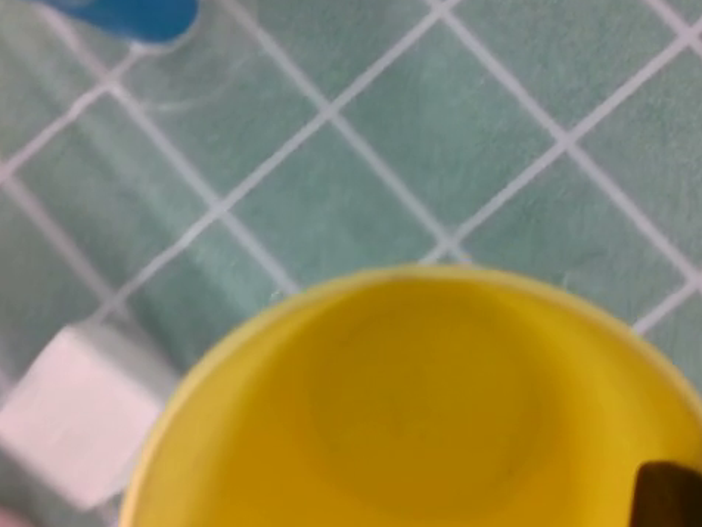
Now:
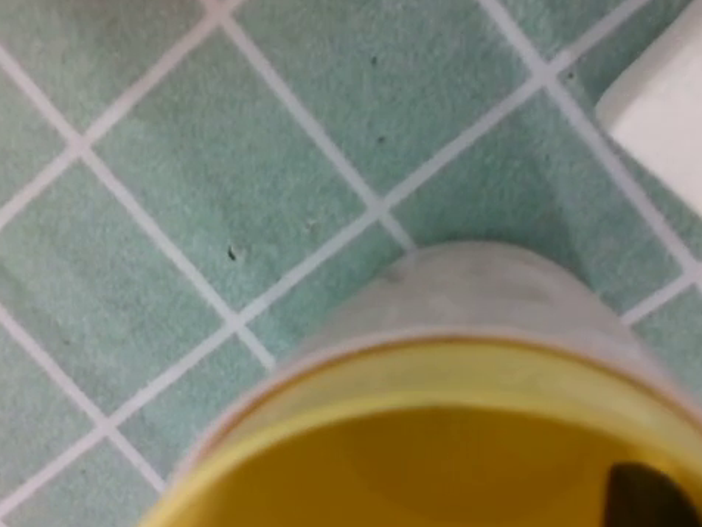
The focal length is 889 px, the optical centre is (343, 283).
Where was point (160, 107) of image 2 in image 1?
out of view
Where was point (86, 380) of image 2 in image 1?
out of view
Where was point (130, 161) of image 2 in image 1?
out of view
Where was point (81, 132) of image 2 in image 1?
out of view
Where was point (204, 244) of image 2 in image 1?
out of view
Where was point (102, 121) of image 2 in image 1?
out of view
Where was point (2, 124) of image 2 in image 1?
out of view
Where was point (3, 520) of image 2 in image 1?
out of view
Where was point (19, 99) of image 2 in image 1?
out of view
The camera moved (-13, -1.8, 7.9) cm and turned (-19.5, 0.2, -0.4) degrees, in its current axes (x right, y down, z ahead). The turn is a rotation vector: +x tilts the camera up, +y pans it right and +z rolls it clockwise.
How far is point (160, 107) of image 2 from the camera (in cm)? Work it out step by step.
Match in image 1: out of view, so can't triangulate
Depth by eye ≈ 20.1 cm
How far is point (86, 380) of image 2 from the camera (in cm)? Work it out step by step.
Match in image 1: out of view, so can't triangulate
Depth by eye ≈ 22.5 cm
